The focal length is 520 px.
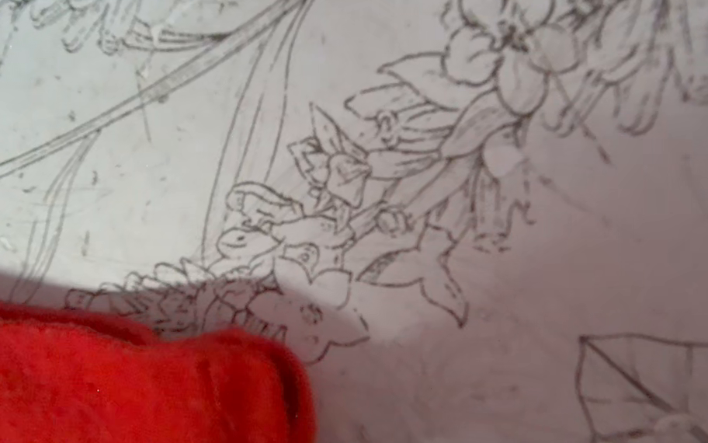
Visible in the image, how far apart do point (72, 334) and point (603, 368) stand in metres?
0.098

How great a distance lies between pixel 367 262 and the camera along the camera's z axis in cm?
9.8

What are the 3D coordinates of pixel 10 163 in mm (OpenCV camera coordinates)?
(-82, -13, 113)

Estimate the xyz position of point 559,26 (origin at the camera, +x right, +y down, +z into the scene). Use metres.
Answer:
(0.032, -0.030, 0.089)

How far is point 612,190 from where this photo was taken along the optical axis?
90 millimetres

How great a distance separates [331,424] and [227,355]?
0.079ft

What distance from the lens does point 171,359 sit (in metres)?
0.097

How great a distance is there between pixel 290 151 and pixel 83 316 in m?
0.059

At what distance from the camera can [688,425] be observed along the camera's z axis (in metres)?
0.091

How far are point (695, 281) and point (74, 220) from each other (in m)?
0.117

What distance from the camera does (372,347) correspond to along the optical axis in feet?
0.327

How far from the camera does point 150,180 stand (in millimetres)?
106

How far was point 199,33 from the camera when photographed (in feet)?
0.332

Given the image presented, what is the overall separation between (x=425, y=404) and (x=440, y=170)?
0.129ft

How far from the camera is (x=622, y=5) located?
87 millimetres

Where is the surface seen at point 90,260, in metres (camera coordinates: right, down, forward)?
(-0.060, 0.008, 0.111)

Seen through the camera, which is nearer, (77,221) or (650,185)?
(650,185)

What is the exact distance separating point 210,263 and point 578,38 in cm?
7.6

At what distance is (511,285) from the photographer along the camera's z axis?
9.4 cm
